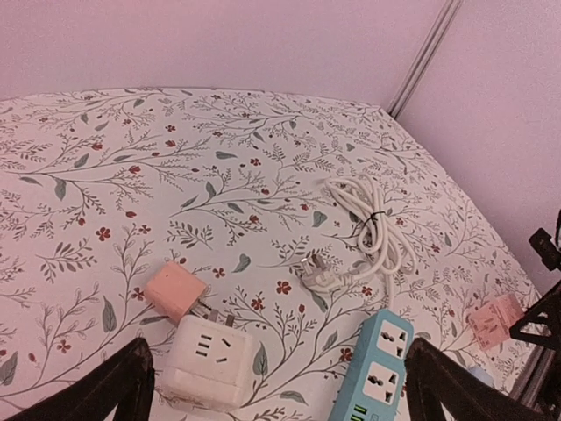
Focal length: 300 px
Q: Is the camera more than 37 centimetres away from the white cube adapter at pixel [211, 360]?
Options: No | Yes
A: No
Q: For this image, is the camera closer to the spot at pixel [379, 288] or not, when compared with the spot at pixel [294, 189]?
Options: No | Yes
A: Yes
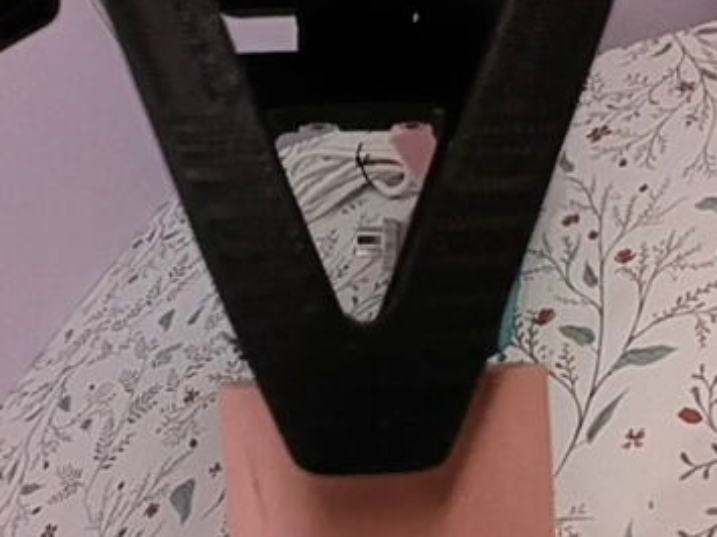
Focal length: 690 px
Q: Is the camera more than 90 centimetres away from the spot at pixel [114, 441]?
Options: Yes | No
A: No
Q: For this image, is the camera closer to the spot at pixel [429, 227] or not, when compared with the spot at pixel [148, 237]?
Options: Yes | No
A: Yes
